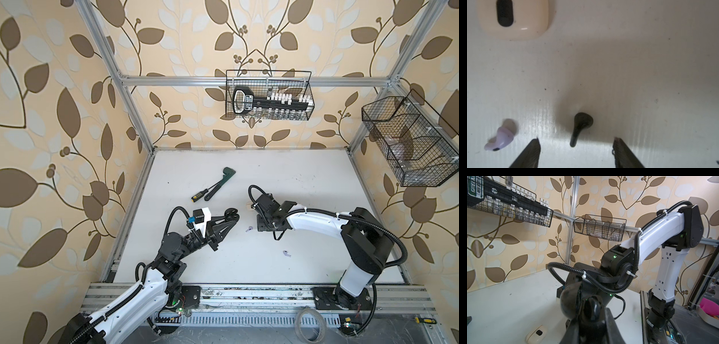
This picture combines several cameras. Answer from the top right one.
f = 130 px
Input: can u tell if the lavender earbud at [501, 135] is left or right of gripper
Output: left
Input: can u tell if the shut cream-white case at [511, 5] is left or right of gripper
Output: left
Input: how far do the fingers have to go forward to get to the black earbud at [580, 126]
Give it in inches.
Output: About 0.7in.
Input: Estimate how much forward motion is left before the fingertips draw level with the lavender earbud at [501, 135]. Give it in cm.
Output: I'd say 1.4cm.
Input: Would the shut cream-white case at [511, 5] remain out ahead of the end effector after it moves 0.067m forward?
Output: Nope.
